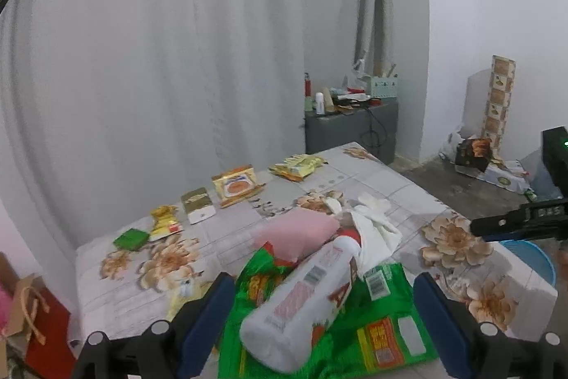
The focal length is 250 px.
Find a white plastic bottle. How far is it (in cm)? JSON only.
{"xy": [298, 305], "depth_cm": 20.5}
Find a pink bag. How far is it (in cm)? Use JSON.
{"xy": [298, 232], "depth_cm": 34.0}
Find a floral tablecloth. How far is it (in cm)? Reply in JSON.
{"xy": [435, 206], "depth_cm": 42.9}
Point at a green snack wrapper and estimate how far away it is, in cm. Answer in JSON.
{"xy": [362, 345], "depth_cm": 23.5}
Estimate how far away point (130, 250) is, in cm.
37.3
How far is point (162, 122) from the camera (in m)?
0.812
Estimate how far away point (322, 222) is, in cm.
35.9
